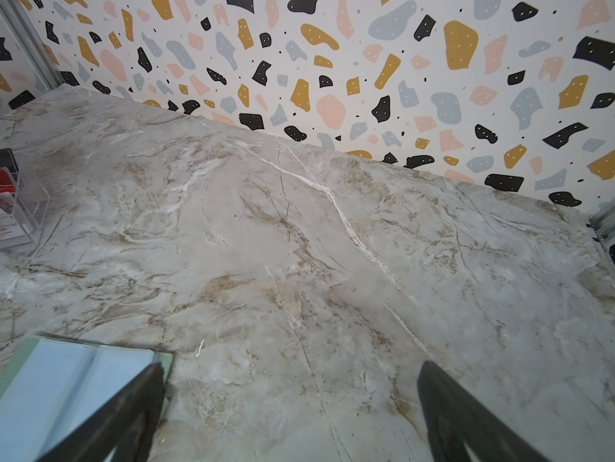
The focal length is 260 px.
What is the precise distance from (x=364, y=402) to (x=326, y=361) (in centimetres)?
4.9

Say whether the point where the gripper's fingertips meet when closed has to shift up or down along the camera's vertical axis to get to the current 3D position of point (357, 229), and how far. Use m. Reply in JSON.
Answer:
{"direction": "up", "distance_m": 0.052}

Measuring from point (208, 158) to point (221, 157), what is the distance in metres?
0.024

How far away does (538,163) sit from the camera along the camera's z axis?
1.483 ft

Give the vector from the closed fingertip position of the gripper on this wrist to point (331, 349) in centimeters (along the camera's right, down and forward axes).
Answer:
(3.2, 7.2, 19.4)

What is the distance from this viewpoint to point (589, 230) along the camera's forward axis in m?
0.441

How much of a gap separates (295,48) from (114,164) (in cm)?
36.6

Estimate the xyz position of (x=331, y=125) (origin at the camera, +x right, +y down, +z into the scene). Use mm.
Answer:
(46, -193, 508)

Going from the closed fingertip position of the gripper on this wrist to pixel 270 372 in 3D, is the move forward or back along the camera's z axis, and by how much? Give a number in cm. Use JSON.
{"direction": "forward", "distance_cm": 17.4}

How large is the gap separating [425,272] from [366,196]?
14.7cm

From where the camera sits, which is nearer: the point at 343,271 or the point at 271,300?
the point at 271,300

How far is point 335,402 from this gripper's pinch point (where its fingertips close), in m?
0.200

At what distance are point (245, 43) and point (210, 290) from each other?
0.403m

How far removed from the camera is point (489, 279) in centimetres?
36.4

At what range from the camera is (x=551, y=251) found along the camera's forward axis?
40.4 centimetres

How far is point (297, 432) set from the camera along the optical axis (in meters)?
0.242

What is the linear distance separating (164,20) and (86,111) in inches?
10.04

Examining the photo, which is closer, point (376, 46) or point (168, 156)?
point (376, 46)

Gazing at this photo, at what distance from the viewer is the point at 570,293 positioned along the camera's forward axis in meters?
0.363

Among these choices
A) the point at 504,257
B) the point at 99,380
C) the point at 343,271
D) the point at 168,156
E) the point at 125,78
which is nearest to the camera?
the point at 99,380

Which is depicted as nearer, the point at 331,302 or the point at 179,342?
the point at 179,342

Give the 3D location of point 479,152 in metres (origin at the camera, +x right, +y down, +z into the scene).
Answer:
(0.297, -0.128, 0.467)

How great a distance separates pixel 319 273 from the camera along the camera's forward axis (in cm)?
34.3

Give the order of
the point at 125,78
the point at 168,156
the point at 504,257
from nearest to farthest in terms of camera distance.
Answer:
the point at 504,257
the point at 168,156
the point at 125,78

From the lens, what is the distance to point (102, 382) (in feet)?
0.771

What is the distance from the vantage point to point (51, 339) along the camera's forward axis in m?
0.258

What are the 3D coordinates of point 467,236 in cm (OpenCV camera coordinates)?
(24.0, 0.7, 40.7)
